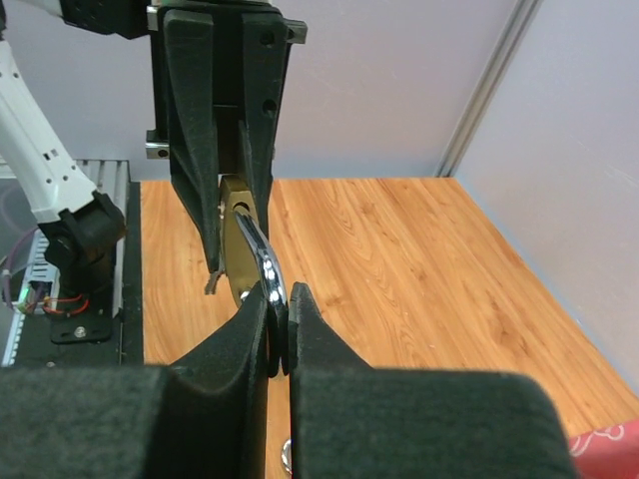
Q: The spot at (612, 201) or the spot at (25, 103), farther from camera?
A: spot at (612, 201)
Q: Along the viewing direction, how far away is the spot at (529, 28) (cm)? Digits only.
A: 82.7
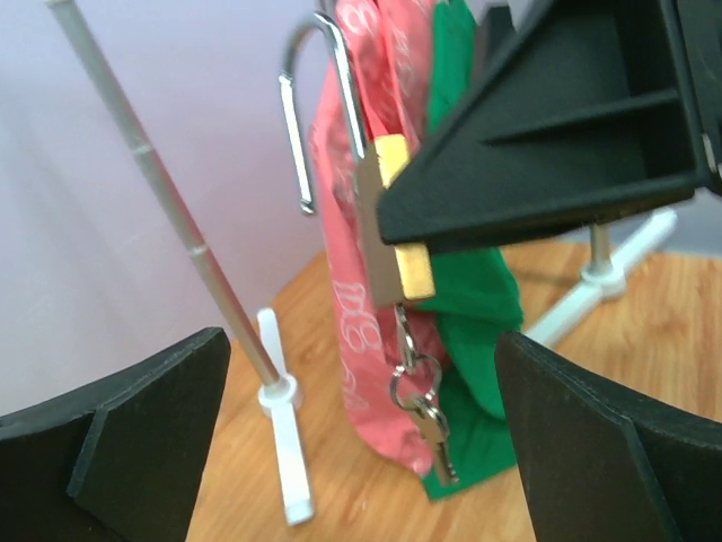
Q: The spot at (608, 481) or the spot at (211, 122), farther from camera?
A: spot at (211, 122)
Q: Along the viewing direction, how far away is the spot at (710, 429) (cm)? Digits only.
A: 7.4
